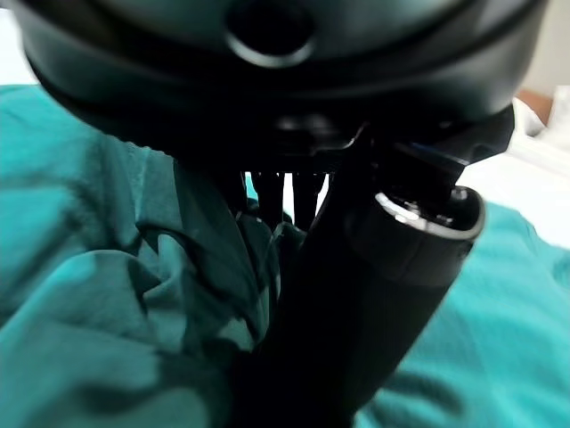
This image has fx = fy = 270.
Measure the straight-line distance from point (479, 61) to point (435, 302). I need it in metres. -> Straight line: 0.053 m.
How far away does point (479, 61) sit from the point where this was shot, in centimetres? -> Maybe 4.5 cm.
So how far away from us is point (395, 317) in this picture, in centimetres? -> It's roughly 6.5 cm from the lens.
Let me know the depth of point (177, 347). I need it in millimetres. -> I'd estimate 95 mm.
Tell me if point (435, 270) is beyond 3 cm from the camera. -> yes
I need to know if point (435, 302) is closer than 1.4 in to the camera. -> no
